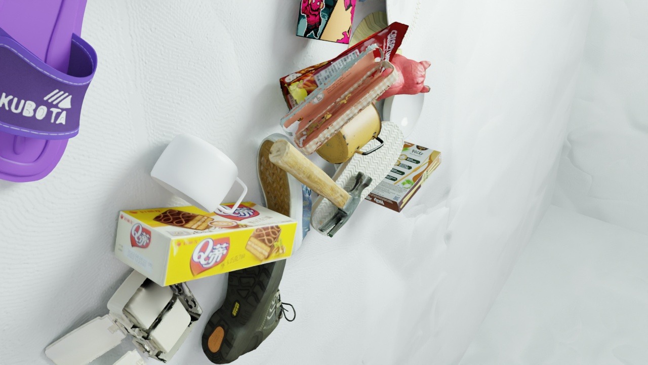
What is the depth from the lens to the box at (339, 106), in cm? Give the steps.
Edges: (293, 142), (388, 61)
True span across the line of sight ≈ 18.1 cm
Span in the image = sqrt((388 - 293)^2 + (142 - 61)^2) = 125 px
Focal length ≈ 460 px
Distance = focal length * true span / span in the image = 460 * 18.1 / 125 = 66.6 cm
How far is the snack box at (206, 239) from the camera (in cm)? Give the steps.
Edges: (114, 248), (295, 236)
True span across the line of sight ≈ 24.9 cm
Span in the image = sqrt((295 - 114)^2 + (248 - 236)^2) = 181 px
Distance = focal length * true span / span in the image = 460 * 24.9 / 181 = 63.3 cm
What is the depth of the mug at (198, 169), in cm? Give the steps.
Edges: (164, 150), (242, 200)
True span across the line of sight ≈ 11.9 cm
Span in the image = sqrt((242 - 164)^2 + (200 - 150)^2) = 93 px
Distance = focal length * true span / span in the image = 460 * 11.9 / 93 = 58.9 cm
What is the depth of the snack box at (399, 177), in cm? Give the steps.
Edges: (426, 147), (384, 206)
True span across the line of sight ≈ 16.4 cm
Span in the image = sqrt((426 - 384)^2 + (206 - 147)^2) = 72 px
Distance = focal length * true span / span in the image = 460 * 16.4 / 72 = 104.8 cm
